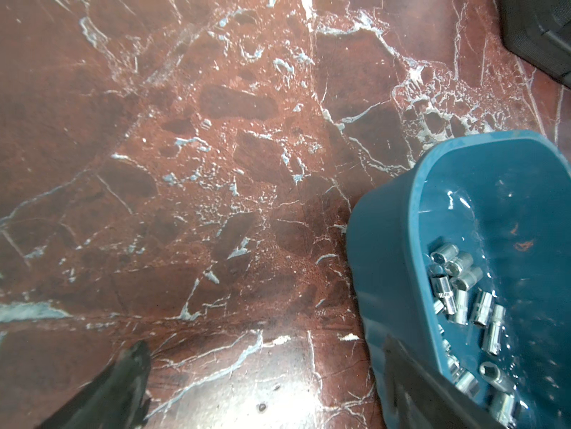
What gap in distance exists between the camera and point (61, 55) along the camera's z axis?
4.70 inches

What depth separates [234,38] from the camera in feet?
0.536

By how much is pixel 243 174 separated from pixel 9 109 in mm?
119

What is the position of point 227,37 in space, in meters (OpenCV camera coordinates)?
(-0.040, -0.113, 0.161)

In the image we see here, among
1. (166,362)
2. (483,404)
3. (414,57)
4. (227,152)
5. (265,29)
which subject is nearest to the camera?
(166,362)

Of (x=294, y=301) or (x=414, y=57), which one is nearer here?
(x=294, y=301)

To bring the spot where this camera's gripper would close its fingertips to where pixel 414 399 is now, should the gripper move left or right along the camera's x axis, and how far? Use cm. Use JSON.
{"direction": "right", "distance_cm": 4.8}

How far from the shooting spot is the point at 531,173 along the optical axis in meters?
0.184

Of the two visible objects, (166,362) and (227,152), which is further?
(227,152)

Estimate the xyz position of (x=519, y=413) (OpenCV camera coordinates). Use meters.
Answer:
(0.188, 0.150, 0.209)

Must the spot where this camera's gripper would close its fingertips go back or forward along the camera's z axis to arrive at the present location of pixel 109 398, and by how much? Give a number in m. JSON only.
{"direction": "back", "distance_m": 0.028}

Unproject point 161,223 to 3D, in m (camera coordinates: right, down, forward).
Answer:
(-0.069, 0.005, 0.128)

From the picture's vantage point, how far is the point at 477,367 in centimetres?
20.4

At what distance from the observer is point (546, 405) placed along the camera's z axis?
205 mm

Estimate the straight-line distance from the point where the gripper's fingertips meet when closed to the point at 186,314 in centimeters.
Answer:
5.6

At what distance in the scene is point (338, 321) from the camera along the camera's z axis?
0.535 ft

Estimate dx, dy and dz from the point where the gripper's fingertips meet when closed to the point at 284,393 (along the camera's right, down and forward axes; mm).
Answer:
(6, 48, 46)

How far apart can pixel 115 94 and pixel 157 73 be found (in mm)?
27

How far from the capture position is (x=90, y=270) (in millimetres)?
112

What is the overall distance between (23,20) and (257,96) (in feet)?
0.421

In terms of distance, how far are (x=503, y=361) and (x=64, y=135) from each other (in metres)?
0.342

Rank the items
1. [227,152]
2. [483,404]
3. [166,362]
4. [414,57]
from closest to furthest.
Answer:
[166,362] → [227,152] → [483,404] → [414,57]

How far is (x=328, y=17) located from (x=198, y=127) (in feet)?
0.485

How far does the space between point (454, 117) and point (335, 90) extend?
0.138 metres

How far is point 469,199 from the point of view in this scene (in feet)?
0.747

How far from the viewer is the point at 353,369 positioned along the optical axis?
0.162 meters

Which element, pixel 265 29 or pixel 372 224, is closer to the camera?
pixel 372 224
